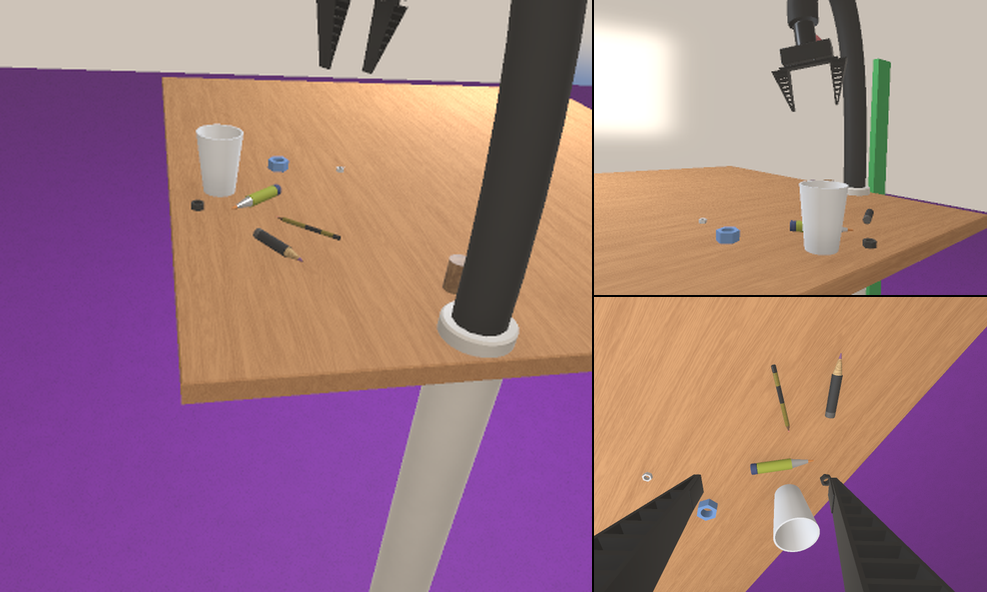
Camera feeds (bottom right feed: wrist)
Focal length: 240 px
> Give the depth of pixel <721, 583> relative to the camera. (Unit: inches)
About 21.5 in.
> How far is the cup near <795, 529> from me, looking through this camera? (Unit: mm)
About 422 mm.
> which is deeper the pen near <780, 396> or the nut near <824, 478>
The nut.
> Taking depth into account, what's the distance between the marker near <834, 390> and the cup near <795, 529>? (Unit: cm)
About 24.4 cm.
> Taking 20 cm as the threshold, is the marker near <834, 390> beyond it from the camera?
Yes.
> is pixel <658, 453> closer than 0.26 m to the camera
No.
